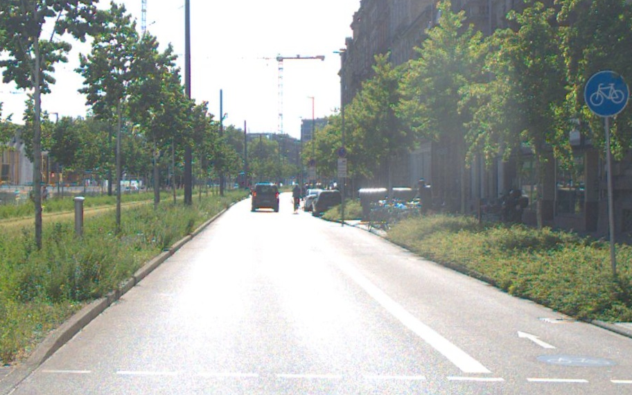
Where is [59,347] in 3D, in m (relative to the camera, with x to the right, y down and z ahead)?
(-2.42, 1.35, 10.50)

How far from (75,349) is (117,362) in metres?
0.87

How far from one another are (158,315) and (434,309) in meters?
3.99

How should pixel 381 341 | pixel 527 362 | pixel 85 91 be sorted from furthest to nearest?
pixel 85 91 → pixel 381 341 → pixel 527 362

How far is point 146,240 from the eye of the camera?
25359 mm

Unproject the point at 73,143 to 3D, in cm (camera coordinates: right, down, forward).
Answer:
(-1652, -349, 7543)

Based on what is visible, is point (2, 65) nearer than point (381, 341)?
No

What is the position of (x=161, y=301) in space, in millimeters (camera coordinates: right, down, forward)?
(-2126, 1363, 15271)

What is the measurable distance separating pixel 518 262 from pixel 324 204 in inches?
1796

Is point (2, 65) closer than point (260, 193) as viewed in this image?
Yes

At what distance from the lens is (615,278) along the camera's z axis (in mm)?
15565

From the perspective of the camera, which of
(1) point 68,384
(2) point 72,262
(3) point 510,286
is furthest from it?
(3) point 510,286

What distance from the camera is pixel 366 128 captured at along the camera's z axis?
57102 mm

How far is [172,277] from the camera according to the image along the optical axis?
1936 cm

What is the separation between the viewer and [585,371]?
1006 centimetres

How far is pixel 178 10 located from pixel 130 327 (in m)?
40.1

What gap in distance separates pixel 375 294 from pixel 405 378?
7.90 meters

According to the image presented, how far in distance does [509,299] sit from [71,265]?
6.77 m

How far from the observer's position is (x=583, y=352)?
1130 cm

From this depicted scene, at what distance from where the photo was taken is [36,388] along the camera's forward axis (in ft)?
27.8

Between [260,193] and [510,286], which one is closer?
[510,286]

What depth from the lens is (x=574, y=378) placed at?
9646mm

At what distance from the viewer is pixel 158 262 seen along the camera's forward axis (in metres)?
21.4
